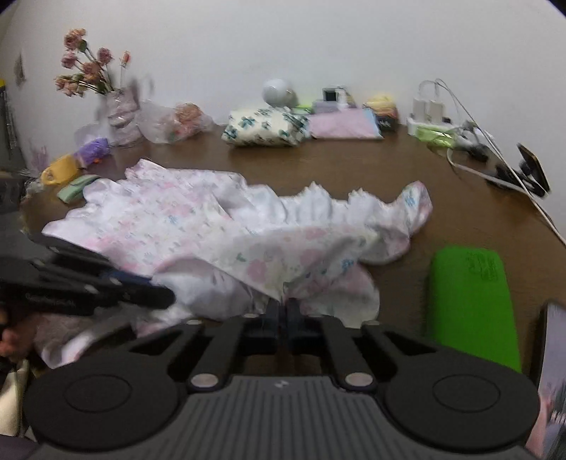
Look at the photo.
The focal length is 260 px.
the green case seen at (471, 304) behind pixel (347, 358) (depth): 7.3cm
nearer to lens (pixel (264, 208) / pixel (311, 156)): pixel (264, 208)
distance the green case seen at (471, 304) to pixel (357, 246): 8.8cm
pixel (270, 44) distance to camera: 60.0cm
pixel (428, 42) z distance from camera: 44.1cm
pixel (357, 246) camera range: 16.9cm
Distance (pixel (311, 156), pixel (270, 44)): 44.7cm
